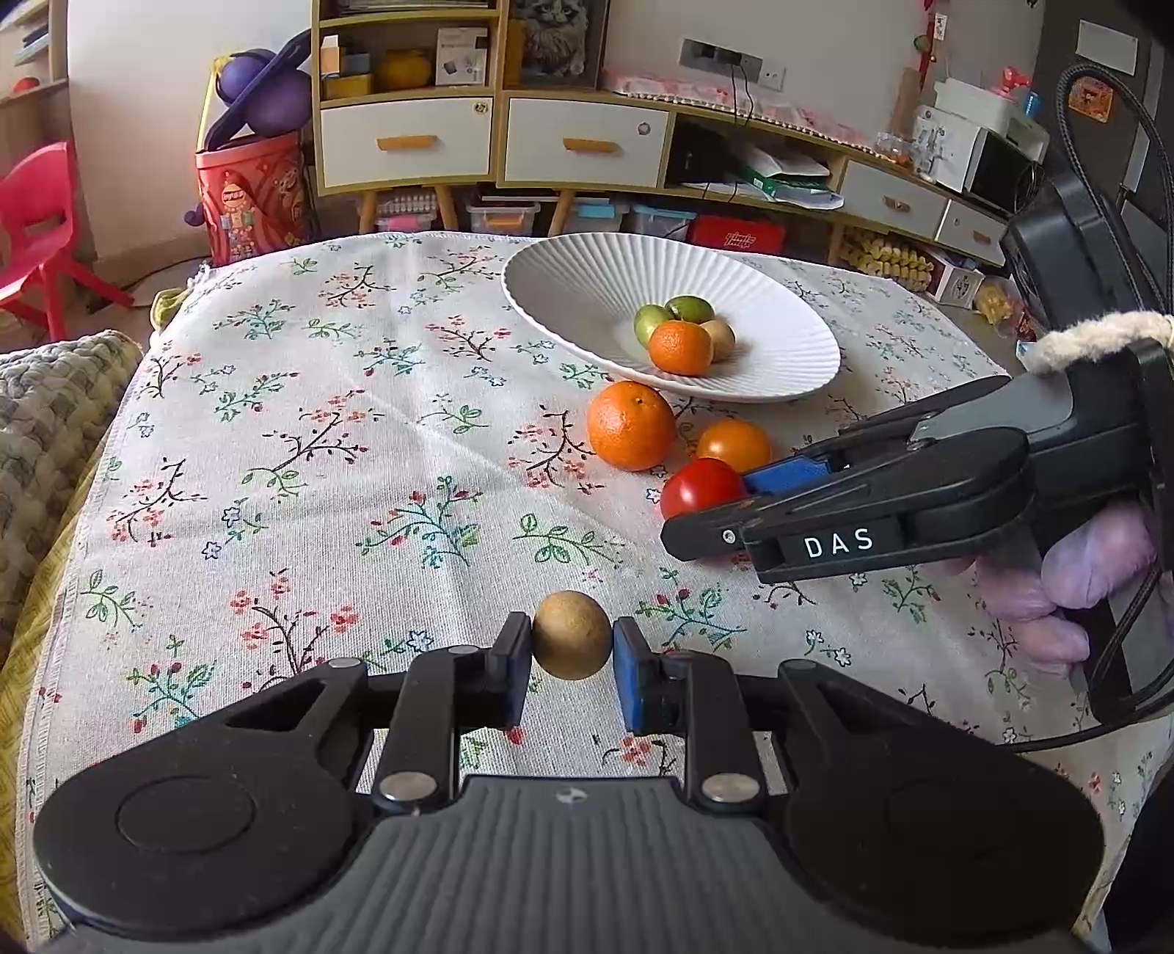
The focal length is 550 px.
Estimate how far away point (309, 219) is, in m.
1.04
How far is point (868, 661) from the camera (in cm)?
19.2
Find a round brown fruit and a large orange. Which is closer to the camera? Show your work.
Round brown fruit: at (572, 627), depth ≈ 14.3 cm
Large orange: at (629, 419), depth ≈ 23.8 cm
Comparison: 14.3 < 23.8
Closer: round brown fruit
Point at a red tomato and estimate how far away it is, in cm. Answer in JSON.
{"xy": [703, 485], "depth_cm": 21.7}
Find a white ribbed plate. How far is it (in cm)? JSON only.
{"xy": [580, 289], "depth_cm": 33.7}
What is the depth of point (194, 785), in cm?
4.9
